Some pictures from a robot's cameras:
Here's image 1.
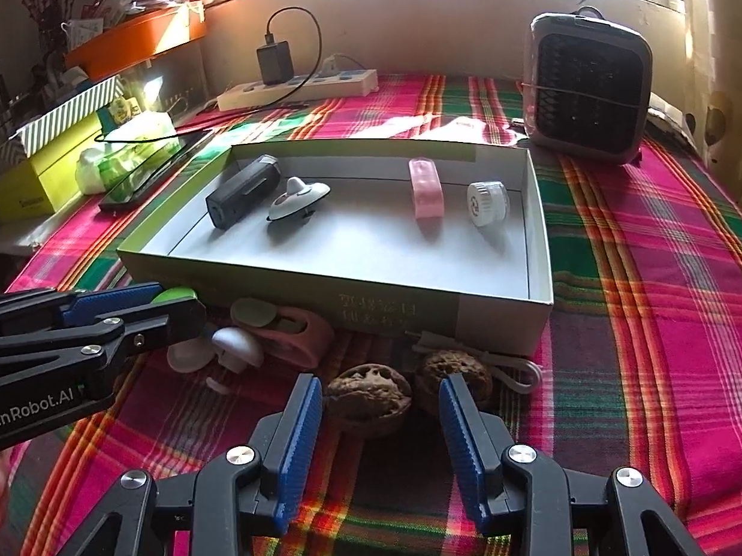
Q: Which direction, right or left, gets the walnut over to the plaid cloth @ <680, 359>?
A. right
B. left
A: A
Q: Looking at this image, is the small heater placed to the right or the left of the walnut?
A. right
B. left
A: A
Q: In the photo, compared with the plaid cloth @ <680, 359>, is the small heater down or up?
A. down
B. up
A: B
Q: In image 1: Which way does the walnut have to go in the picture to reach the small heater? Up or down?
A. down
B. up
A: B
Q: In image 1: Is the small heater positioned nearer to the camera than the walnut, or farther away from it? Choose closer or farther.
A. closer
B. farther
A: B
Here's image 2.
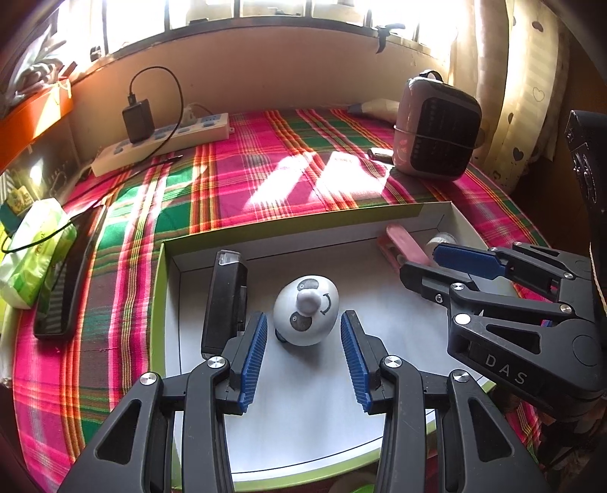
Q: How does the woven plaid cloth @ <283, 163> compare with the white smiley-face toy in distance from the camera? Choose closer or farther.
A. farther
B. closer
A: A
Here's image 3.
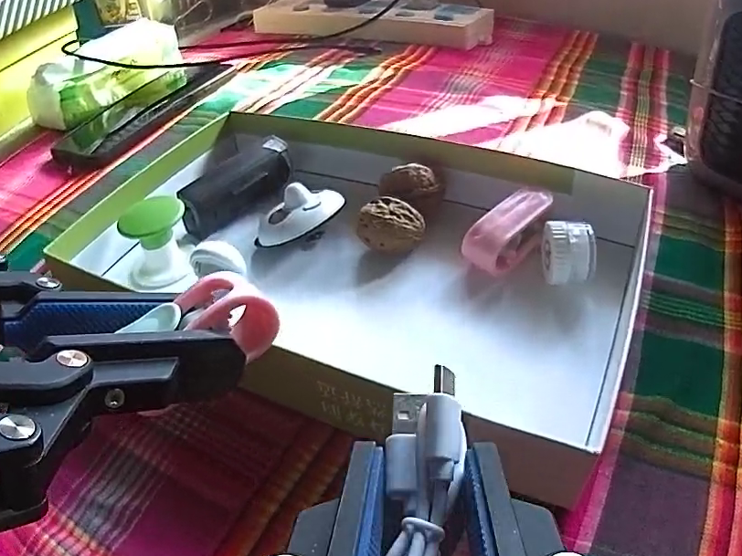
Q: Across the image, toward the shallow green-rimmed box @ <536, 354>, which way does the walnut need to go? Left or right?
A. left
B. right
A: B
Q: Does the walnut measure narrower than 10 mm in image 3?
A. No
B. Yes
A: A
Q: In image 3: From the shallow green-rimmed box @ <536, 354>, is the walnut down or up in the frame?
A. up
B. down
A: A
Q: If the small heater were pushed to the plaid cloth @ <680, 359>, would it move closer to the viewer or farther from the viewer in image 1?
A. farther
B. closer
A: B
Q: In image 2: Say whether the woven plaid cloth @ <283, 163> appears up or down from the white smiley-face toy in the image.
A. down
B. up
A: B
